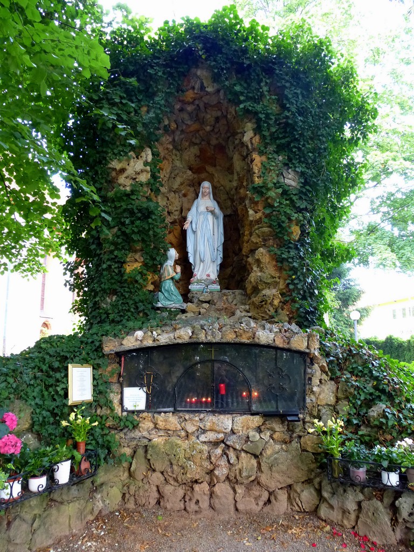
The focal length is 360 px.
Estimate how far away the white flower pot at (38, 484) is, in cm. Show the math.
Edges: (27, 483), (46, 483)
True size: about 19.2 cm
Size in pixels = 46 - 27 = 19 px
Depth = focal length * true size / size in pixels = 360 * 19.2 / 19 = 363.8 cm
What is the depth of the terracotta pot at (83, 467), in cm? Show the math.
Edges: (85, 456), (77, 475)
True size: about 24.3 cm
Size in pixels = sqrt((85 - 77)^2 + (475 - 456)^2) = 21 px
Depth = focal length * true size / size in pixels = 360 * 24.3 / 21 = 416.6 cm
